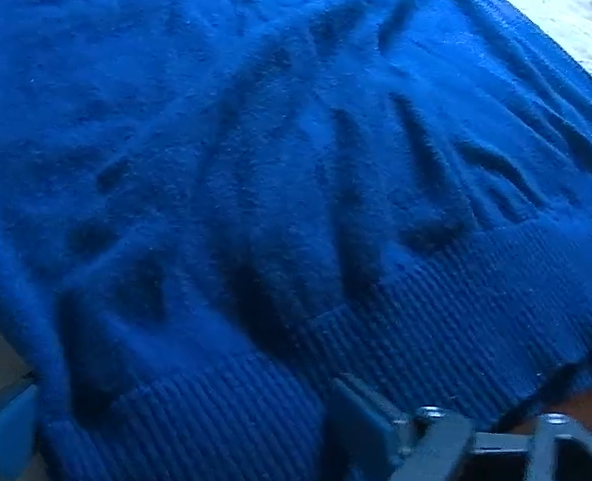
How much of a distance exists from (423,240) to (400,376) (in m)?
0.057

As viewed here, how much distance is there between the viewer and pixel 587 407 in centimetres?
18.1

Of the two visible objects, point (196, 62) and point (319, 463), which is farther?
point (196, 62)

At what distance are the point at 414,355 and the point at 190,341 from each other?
0.222 feet

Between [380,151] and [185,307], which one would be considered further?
[380,151]

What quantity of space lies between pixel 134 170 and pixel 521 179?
0.173 metres

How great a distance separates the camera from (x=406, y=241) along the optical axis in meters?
0.200

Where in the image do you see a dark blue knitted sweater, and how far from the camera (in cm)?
[285,135], 22.5 cm

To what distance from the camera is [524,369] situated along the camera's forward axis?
174 mm

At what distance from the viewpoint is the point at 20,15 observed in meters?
0.255

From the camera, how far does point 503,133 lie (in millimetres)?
275

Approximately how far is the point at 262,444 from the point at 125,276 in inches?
2.54

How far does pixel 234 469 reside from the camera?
0.447 ft

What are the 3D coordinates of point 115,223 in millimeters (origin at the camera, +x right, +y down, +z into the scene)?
(-58, -6, 179)

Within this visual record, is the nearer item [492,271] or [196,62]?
[492,271]

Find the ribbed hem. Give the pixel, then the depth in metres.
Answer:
(209, 446), 0.137 metres

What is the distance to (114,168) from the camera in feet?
0.634

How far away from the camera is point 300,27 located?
27.6 cm

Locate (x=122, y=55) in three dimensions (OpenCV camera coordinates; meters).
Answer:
(-0.078, -0.086, 0.245)
